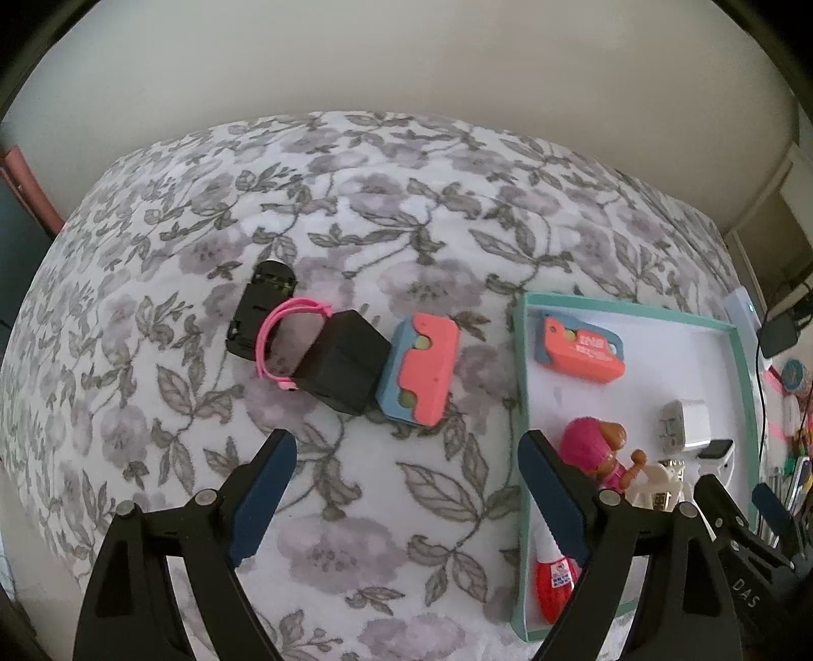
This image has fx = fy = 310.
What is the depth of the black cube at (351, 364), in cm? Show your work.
Real size ≈ 4.5 cm
Edges: (314, 341), (377, 381)
Size in the image = √((377 - 314)² + (381 - 341)²) = 75 px
Depth = focal length × real size / size in the image = 310 × 4.5 / 75 = 18.6 cm
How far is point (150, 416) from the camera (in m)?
0.190
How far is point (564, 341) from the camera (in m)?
0.193
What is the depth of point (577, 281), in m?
0.240
